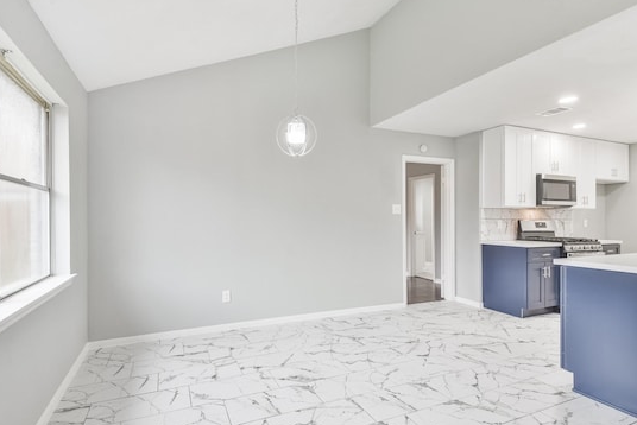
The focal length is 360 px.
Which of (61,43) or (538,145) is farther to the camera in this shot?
(538,145)

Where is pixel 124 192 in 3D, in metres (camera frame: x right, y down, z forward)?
(-1.87, -0.19, 3.38)

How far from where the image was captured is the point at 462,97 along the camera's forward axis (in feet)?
11.4

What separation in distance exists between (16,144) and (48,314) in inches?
41.0

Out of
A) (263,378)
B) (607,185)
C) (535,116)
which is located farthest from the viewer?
(607,185)

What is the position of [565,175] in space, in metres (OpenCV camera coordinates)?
(3.34, -0.51, 5.00)

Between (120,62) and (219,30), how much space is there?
845mm

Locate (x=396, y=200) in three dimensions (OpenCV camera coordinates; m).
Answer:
(1.02, -0.16, 4.77)

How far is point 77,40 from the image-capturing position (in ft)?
7.76

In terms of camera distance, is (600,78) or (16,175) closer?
(16,175)

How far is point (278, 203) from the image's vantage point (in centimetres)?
406

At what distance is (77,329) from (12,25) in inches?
90.4

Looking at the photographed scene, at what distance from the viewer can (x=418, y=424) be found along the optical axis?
2.13 meters

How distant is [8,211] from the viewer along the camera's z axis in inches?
76.4

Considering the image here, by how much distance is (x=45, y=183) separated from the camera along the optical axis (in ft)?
8.25

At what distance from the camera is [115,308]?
3.37 m

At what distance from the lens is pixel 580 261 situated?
8.45ft

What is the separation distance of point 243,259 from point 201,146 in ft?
4.15

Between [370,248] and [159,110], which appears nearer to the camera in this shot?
[159,110]

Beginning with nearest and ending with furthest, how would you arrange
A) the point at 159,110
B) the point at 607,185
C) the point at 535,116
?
the point at 159,110 → the point at 535,116 → the point at 607,185

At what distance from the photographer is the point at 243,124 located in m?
3.87

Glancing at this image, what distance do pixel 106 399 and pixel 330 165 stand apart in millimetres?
3145

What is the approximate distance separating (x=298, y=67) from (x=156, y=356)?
3361 millimetres
